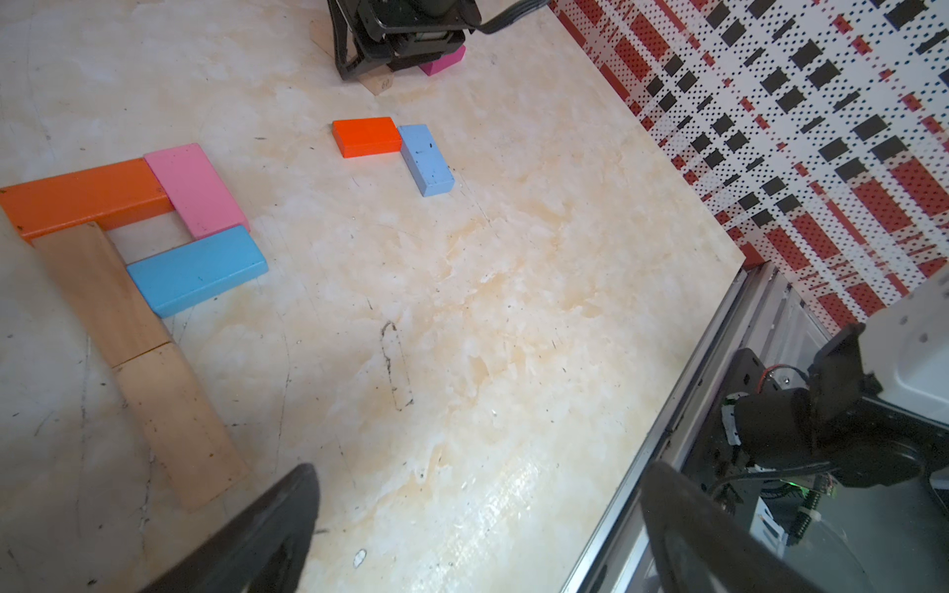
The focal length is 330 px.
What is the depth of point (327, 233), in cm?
24.2
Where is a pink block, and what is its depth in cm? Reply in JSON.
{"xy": [202, 200], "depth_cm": 20.2}
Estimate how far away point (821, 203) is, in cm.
44.5
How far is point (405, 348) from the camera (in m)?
0.23
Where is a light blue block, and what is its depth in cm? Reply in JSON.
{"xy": [183, 276], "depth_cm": 18.4}
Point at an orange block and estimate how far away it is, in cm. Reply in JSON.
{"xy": [364, 137], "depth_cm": 27.2}
